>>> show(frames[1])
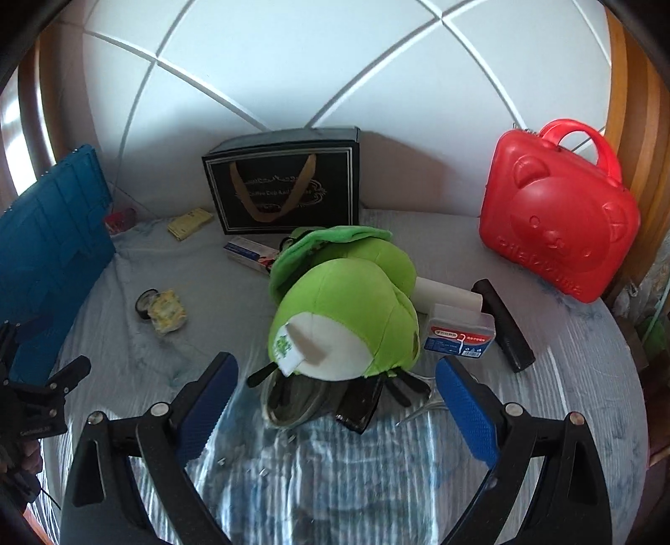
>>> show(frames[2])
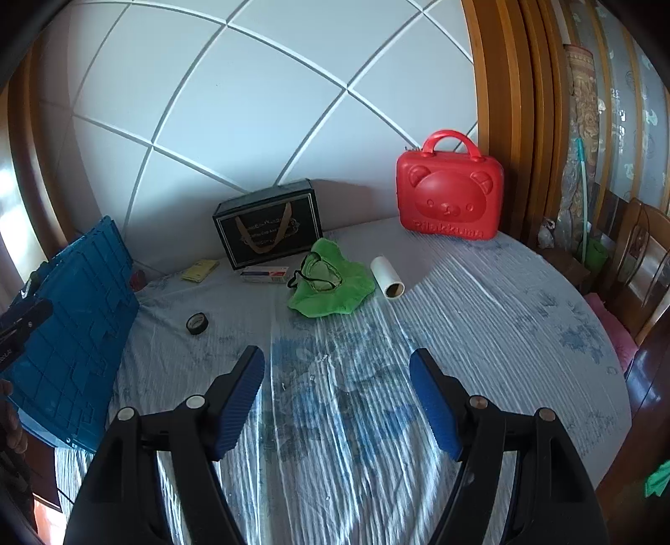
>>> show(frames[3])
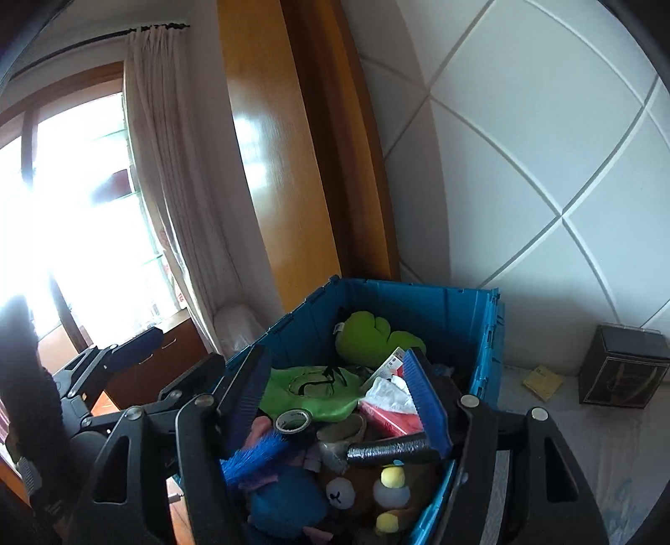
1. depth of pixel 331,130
541 mm
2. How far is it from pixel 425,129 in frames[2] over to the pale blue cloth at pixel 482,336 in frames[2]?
656 mm
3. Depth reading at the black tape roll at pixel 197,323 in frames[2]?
540 mm
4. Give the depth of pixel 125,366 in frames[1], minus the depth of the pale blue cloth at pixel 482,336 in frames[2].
-130 mm
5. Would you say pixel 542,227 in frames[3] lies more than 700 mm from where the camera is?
no
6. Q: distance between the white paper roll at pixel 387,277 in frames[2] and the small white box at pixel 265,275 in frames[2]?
308 mm
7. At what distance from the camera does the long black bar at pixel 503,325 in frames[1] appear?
293 mm
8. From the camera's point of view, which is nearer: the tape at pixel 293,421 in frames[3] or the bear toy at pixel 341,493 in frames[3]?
the bear toy
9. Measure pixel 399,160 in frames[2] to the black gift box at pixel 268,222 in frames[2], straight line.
388 mm
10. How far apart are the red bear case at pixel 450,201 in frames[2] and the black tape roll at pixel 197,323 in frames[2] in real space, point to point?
691 mm
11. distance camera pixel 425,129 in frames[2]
690 mm
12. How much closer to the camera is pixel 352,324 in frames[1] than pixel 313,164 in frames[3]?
379 mm
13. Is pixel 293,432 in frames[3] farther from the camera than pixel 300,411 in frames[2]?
no
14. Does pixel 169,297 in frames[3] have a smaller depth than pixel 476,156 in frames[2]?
no
